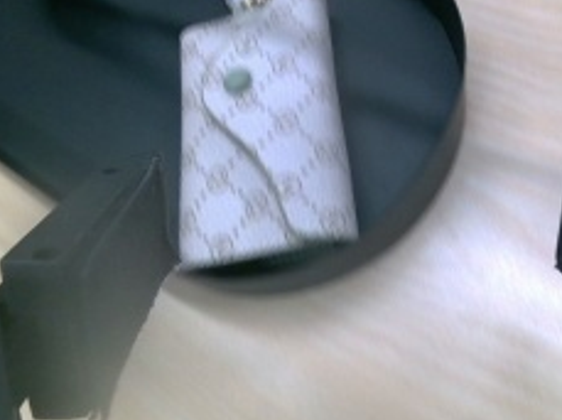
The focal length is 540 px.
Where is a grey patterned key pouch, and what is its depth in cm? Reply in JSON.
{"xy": [263, 178], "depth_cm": 17.5}
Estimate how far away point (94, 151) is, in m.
0.235
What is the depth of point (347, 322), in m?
0.177
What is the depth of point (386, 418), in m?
0.162
